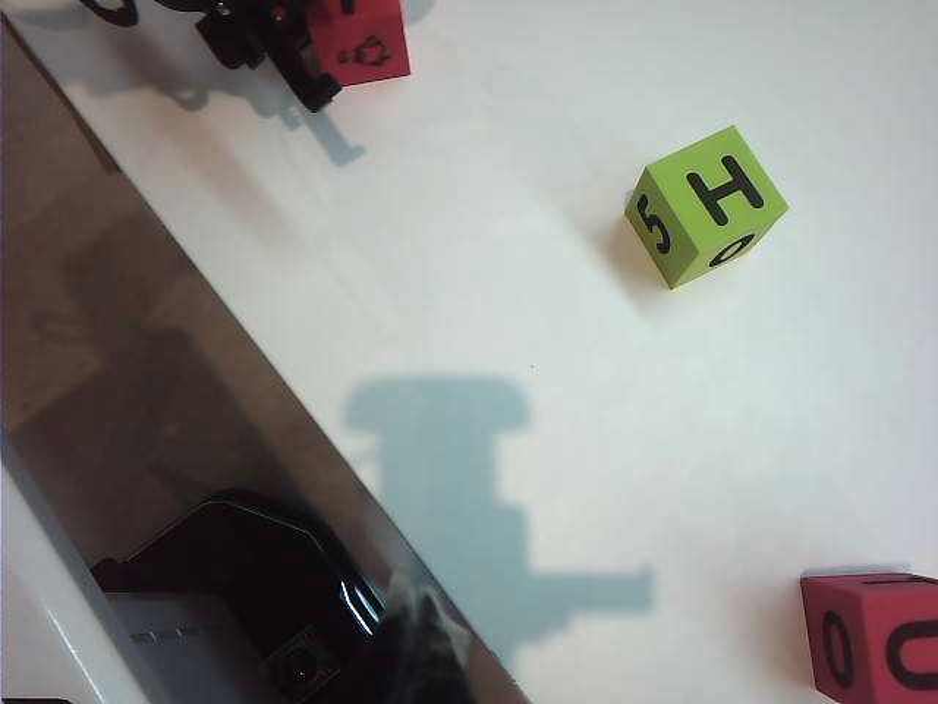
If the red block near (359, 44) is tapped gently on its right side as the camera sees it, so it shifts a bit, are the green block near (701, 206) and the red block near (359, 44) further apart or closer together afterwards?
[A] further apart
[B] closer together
A
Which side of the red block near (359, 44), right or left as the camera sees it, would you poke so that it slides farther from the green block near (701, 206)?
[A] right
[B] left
A
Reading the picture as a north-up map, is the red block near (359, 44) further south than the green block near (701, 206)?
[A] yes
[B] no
B
